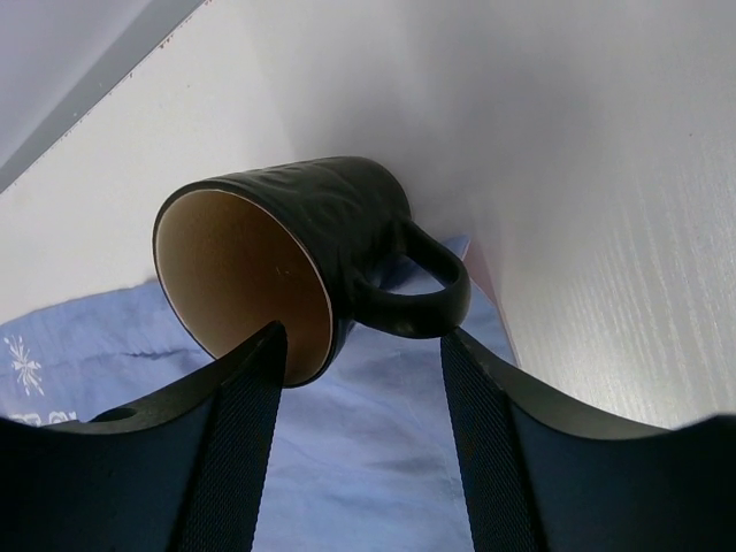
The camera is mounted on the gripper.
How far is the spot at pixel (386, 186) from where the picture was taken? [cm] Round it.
That's 17 centimeters.
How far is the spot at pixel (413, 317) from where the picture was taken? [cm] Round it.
That's 11 centimeters.
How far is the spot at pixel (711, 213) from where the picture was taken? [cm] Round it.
That's 13 centimeters.
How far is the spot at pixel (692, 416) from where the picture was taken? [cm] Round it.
That's 15 centimeters.
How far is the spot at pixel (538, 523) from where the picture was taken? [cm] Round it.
That's 7 centimeters.
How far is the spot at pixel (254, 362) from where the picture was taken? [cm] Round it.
That's 11 centimeters.
